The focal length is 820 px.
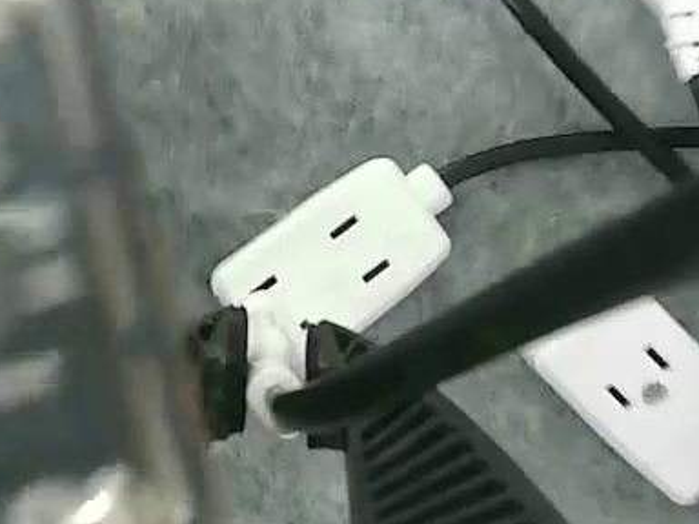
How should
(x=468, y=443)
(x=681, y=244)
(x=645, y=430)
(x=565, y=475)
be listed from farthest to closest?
(x=565, y=475)
(x=645, y=430)
(x=468, y=443)
(x=681, y=244)

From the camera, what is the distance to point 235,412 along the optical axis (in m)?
0.12

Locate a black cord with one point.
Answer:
(557, 146)

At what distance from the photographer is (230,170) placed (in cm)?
19.9

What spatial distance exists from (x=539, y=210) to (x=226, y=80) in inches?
3.26

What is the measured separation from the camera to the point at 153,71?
0.20 m

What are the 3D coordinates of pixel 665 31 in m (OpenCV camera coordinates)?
(0.077, -0.056, 0.198)

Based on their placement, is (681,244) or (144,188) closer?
(681,244)

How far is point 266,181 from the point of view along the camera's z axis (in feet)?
0.65

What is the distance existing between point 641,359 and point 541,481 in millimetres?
43

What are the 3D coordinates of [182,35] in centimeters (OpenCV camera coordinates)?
(-4.1, -5.5, 19.6)

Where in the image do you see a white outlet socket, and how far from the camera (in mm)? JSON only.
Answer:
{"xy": [330, 250], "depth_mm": 181}

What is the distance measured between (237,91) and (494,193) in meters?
0.07

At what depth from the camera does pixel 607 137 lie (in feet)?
0.65

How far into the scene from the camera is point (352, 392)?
0.11 m

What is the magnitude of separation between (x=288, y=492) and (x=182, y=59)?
0.357ft

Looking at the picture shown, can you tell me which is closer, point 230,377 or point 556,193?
point 230,377

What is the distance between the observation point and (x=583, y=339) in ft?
0.60

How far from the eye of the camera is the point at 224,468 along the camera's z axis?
20.4 centimetres
